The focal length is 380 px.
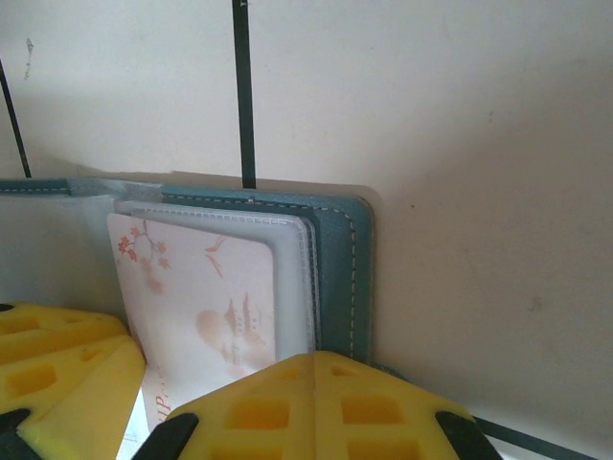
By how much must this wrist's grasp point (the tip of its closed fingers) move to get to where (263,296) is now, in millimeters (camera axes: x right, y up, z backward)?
(-12, 19, 0)

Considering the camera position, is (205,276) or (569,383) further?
(205,276)

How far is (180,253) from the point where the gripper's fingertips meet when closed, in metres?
0.047

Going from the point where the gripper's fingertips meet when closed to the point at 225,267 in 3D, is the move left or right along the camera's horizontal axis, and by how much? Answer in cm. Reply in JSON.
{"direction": "left", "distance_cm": 2.2}

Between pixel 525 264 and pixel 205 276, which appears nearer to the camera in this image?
pixel 525 264

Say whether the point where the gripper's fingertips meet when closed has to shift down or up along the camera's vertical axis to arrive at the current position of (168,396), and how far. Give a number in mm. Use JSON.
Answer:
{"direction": "down", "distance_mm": 21}

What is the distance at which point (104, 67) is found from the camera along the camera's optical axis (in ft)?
0.336

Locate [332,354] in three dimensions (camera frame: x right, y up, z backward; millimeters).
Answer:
(6, -28, -87)

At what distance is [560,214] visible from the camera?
63 millimetres

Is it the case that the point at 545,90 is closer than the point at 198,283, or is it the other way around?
the point at 545,90

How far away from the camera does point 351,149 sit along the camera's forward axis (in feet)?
0.253

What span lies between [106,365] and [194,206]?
2.13 inches

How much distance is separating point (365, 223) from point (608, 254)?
4.2 cm

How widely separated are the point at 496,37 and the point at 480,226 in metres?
0.032

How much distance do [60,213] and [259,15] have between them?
9.5 centimetres

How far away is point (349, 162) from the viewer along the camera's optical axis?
78mm

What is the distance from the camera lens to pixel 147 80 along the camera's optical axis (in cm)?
9.7

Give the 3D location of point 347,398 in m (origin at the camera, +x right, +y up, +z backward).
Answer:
(0.008, -0.030, -0.069)

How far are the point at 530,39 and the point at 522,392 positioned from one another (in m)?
0.066

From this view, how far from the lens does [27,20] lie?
11.1 cm

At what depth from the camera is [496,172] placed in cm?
6.6

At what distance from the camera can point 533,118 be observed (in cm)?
6.1

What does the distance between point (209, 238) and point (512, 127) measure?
70 millimetres

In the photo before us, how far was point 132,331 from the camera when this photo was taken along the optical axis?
12.3 centimetres

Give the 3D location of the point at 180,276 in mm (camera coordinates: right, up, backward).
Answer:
(-35, -12, -104)
